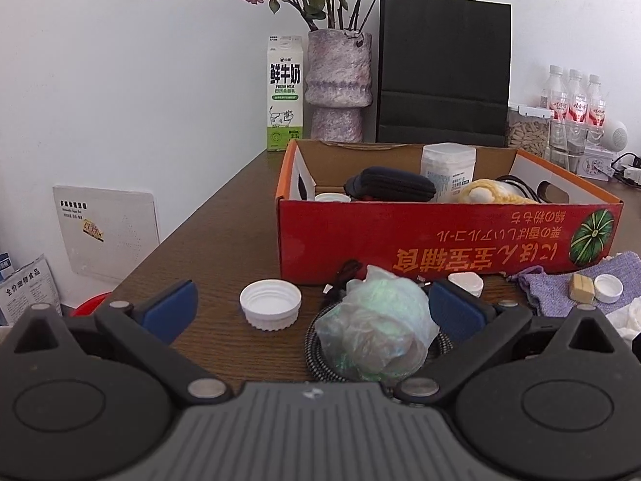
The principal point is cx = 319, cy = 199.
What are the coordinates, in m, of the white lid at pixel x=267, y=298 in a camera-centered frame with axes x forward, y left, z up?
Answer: (0.239, 0.032, -0.072)
